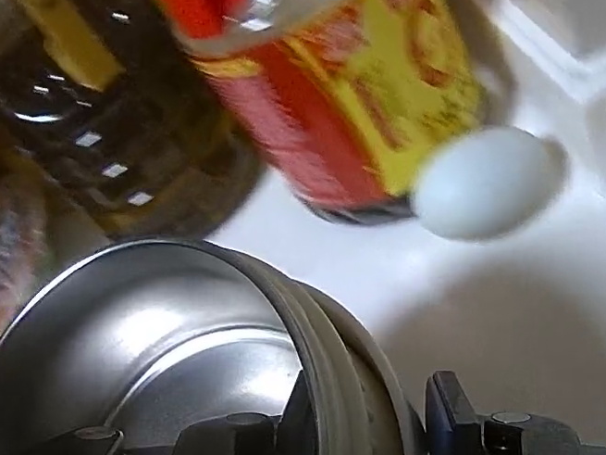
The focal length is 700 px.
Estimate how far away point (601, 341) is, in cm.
25.5
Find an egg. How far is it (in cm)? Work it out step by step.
Location: (488, 183)
Edge pixels: (465, 135), (513, 231)
Span in the image = √((513 − 465)² + (231 − 135)²) = 107 px
Actual span ≈ 4.6 cm
Depth = focal length × actual span / span in the image = 700 × 4.6 / 107 = 30.1 cm
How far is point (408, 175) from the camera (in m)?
0.312
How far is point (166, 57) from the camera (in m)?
0.349
